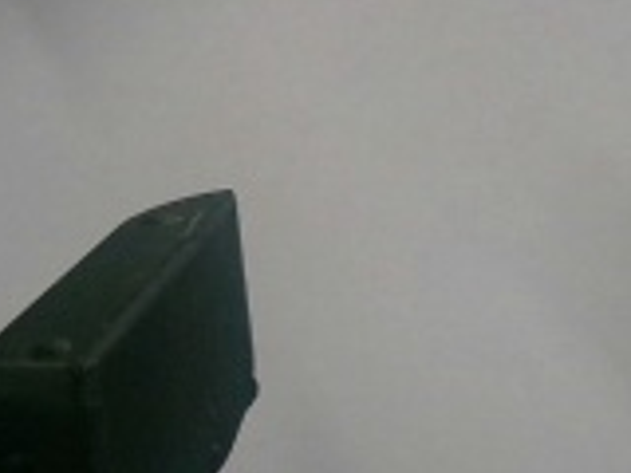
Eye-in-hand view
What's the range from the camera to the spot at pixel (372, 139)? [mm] Somewhere near 208 mm.
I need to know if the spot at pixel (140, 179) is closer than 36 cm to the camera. Yes.
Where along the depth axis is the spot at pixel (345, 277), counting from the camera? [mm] That's 191 mm.
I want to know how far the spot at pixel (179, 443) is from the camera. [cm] 8.6 cm or so.
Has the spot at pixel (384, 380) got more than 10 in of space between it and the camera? No.
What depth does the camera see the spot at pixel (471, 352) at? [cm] Somewhere near 16.5 cm.
